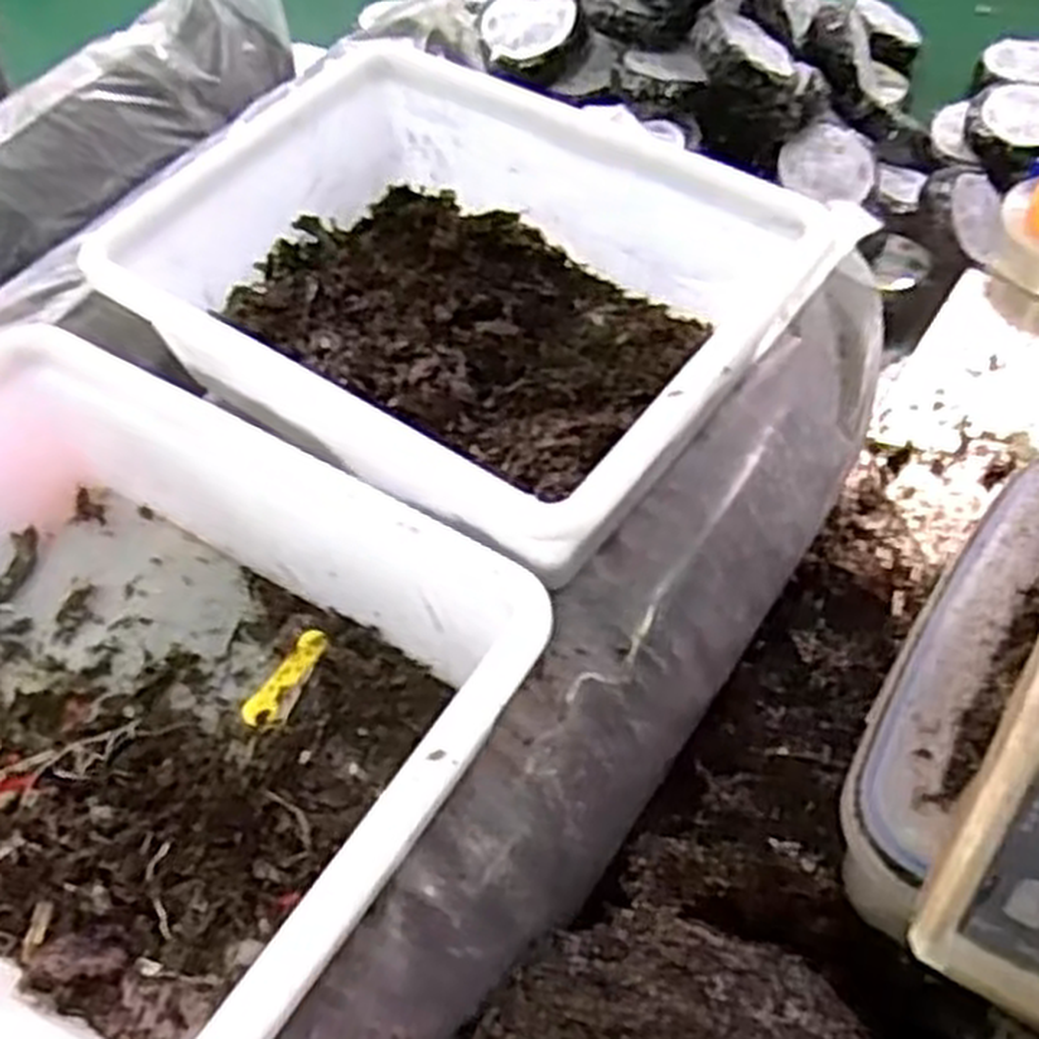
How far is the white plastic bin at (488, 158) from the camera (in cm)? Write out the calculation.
Endpoints: (80, 264), (872, 221)
True size ≈ 49.3 cm
Size in the image = √((872 − 80)² + (264 − 221)²) = 793 px
Focal length ≈ 1060 px
Distance = focal length × true size / size in the image = 1060 × 49.3 / 793 = 65.9 cm
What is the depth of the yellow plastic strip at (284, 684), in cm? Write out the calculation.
Endpoints: (325, 634), (248, 726)
True size ≈ 6.4 cm
Size in the image = √((325 − 248)² + (726 − 634)²) = 120 px
Distance = focal length × true size / size in the image = 1060 × 6.4 / 120 = 56.5 cm
